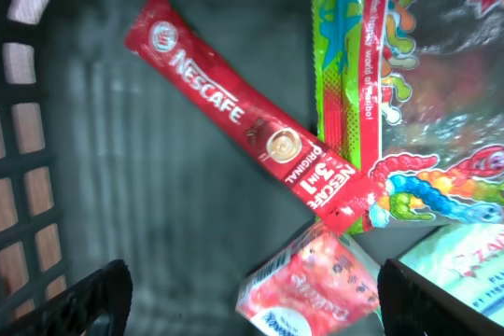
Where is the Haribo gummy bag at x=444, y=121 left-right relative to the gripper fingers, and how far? 8.6 centimetres right
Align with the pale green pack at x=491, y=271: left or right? right
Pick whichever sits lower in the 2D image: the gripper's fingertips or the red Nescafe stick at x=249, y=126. the gripper's fingertips
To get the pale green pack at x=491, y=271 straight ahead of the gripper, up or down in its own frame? down
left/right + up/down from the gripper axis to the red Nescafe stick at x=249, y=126 0.4 centimetres left, 2.3 centimetres up
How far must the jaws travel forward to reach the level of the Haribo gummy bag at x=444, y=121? 6.2 centimetres
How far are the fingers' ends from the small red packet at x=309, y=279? 7.5 centimetres
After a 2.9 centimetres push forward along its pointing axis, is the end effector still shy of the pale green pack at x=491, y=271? yes
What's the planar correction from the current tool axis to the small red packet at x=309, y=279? 2.8 centimetres right, 5.1 centimetres down
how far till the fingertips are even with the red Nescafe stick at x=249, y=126 7.7 centimetres
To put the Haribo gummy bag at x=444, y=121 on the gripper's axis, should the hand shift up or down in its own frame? up
